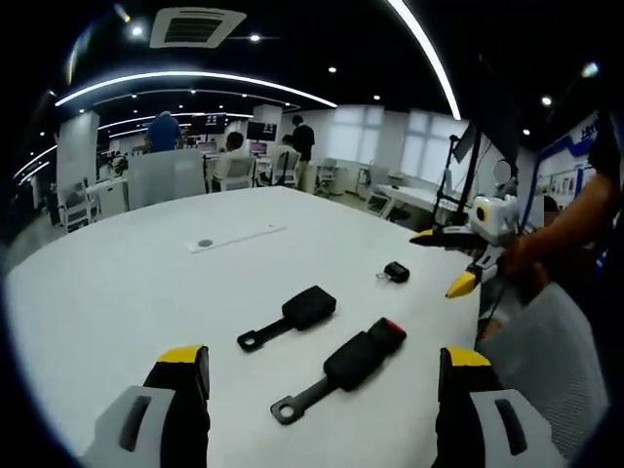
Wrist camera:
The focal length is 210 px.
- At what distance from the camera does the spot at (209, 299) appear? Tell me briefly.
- 29.9 cm, roughly.
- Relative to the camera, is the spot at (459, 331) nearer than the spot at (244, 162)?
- Yep.
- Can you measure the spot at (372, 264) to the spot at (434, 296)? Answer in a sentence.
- That's roughly 16.5 cm.
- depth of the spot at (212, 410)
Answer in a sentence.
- I'd say 14.6 cm.
